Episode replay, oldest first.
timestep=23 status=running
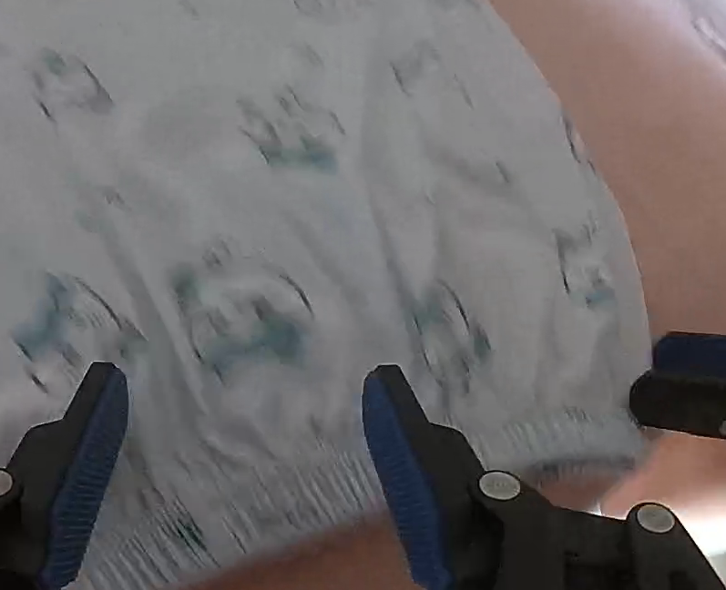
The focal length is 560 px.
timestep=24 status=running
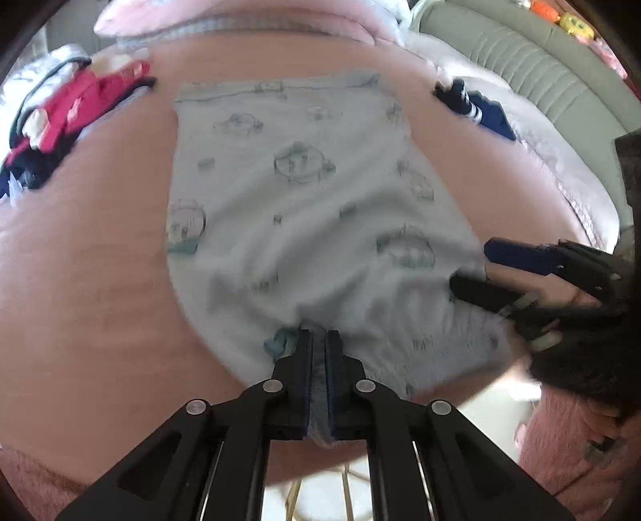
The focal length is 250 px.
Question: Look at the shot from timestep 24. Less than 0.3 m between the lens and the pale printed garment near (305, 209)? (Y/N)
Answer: Y

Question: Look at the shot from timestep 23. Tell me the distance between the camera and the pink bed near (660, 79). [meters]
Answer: 0.299 m

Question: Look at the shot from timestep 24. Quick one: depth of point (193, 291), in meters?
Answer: 0.112 m

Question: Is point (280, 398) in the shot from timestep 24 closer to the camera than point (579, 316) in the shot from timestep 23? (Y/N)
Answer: Y

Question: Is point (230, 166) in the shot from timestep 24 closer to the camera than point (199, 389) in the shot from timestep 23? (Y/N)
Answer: N

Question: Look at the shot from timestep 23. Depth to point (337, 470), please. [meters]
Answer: 0.131 m

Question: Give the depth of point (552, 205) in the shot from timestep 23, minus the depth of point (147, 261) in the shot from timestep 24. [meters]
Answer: 0.084 m

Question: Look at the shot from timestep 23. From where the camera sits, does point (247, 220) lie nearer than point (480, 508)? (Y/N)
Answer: N

